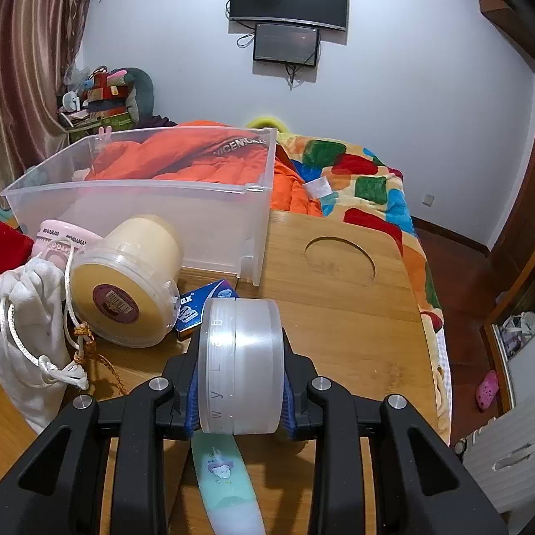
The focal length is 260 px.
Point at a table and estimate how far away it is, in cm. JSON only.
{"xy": [344, 313], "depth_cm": 17.7}
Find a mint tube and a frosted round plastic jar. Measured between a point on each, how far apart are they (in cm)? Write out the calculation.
Mint tube: at (229, 482), depth: about 8.7 cm
Frosted round plastic jar: at (241, 362), depth: about 8.2 cm
Offset in the image plane: about 6.6 cm
Depth offset = 8.7 - 8.2 = 0.5 cm
Total distance = sqrt(offset in the image plane^2 + depth offset^2) = sqrt(6.6^2 + 0.5^2) = 6.6 cm
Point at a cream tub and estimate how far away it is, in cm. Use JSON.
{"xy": [126, 280], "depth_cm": 11.1}
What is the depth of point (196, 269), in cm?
19.5
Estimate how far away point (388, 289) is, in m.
0.195
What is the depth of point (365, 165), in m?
0.680
